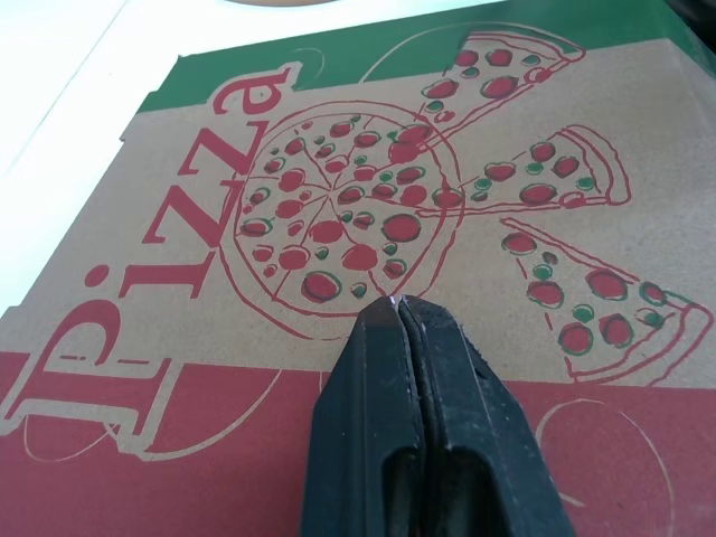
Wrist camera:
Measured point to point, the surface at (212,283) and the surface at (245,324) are 2.1cm apart.
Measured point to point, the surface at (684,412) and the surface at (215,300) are 11.2cm apart.
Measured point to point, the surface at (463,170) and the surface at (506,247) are 3.2cm apart.
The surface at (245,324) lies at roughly 11.9cm from the camera.
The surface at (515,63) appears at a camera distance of 15.4cm.
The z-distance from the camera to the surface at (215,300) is 12.7cm.
